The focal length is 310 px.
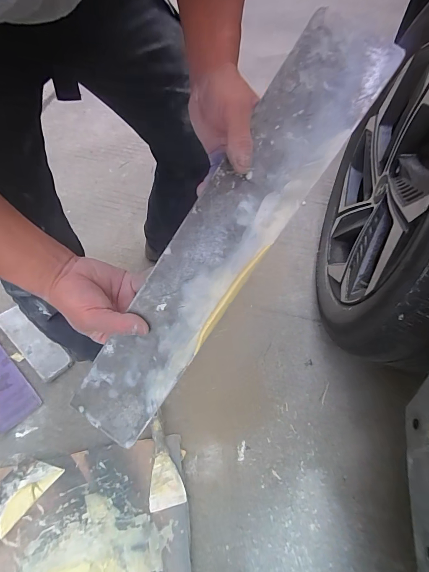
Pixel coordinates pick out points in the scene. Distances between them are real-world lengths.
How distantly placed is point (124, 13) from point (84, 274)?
417mm

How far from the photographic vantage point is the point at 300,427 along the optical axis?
28.28 inches

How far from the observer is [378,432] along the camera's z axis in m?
0.693

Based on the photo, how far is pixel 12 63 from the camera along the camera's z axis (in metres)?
0.378

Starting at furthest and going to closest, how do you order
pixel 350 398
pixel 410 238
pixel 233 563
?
pixel 350 398 → pixel 233 563 → pixel 410 238

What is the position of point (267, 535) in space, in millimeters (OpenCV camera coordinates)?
(107, 503, 613)

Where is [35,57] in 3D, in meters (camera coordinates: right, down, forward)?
(-0.230, -0.294, 0.401)

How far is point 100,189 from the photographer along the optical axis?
42.70 inches

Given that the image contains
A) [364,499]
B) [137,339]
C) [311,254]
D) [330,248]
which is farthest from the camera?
[311,254]

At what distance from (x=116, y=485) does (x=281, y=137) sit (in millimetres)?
701

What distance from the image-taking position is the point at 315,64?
0.922 feet

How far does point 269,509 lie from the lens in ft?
2.076

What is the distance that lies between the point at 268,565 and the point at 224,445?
223 millimetres

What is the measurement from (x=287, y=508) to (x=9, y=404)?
26.16 inches

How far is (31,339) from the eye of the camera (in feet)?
2.548

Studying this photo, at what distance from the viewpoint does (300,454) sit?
0.689 m

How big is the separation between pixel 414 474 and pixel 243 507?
0.382 m

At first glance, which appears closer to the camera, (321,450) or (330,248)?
(321,450)

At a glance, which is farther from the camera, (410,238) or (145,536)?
(145,536)

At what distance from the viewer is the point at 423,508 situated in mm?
356

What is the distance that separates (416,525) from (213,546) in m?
0.401

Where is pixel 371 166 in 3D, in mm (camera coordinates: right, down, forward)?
(358, -271, 692)
